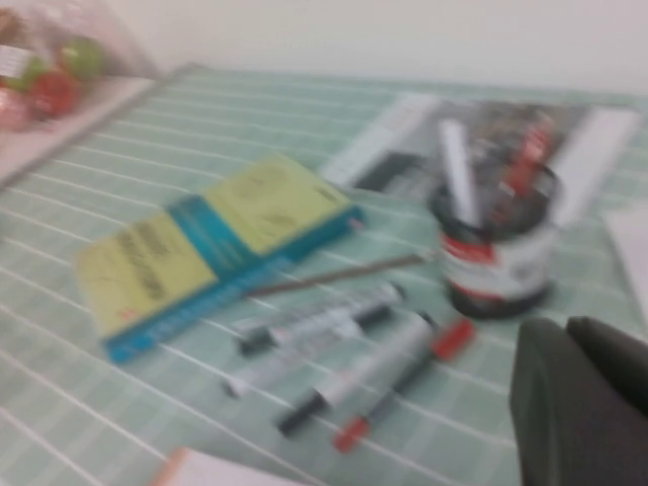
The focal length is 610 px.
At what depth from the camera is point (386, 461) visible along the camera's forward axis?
0.416 m

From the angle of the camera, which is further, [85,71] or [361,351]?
[85,71]

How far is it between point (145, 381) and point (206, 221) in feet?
0.648

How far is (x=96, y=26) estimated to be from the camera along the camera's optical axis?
1306mm

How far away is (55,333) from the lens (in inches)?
24.80

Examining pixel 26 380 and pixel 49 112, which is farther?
pixel 49 112

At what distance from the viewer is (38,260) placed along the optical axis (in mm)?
758

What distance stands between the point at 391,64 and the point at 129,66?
0.686 metres

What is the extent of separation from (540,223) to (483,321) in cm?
9.5

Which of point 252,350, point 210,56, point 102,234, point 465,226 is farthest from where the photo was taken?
point 210,56

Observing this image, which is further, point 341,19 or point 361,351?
point 341,19

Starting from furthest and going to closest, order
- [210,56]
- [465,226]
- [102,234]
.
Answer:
1. [210,56]
2. [102,234]
3. [465,226]

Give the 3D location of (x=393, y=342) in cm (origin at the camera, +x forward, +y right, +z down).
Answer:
(48.4, 6.1, 7.4)

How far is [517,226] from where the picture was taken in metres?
0.441

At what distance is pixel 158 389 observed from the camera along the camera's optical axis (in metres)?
0.527

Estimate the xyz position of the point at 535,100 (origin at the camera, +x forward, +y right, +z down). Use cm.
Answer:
(74.9, 26.6, -18.2)

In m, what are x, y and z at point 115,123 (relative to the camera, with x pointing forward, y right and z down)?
(1.073, -0.348, -0.222)

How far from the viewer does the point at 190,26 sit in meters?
1.115

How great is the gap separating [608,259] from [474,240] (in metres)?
0.146

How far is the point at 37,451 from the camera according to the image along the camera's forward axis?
0.505 meters

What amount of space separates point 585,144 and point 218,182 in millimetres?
439

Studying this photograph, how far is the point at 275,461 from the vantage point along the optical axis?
438 mm

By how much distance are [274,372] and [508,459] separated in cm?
18.9
